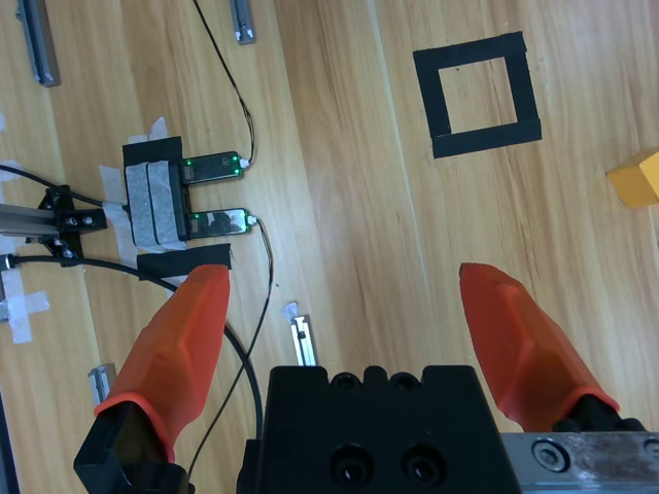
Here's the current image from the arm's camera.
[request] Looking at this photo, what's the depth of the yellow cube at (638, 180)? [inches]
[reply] About 13.4 in.
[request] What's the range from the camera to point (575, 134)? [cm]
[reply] It's 37.1 cm away.
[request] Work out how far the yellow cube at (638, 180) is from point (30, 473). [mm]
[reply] I'd say 613 mm.
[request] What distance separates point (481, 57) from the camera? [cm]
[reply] It's 37.2 cm away.
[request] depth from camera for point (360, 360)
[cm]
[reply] It's roughly 37.7 cm from the lens.
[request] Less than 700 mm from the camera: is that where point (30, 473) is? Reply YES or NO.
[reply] YES
